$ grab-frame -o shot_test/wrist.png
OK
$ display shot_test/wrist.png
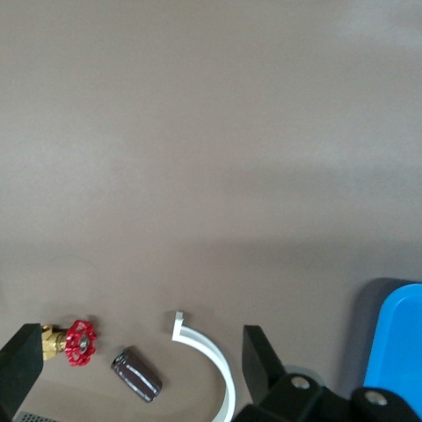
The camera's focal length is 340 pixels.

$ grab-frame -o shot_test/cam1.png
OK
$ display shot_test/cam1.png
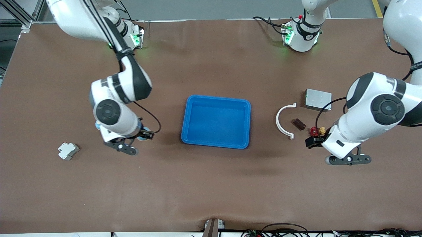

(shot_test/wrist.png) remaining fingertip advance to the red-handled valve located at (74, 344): 206mm
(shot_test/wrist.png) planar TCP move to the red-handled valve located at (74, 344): left 89mm / down 101mm
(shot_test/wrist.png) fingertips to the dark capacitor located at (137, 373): left 21mm / down 147mm / forward 226mm
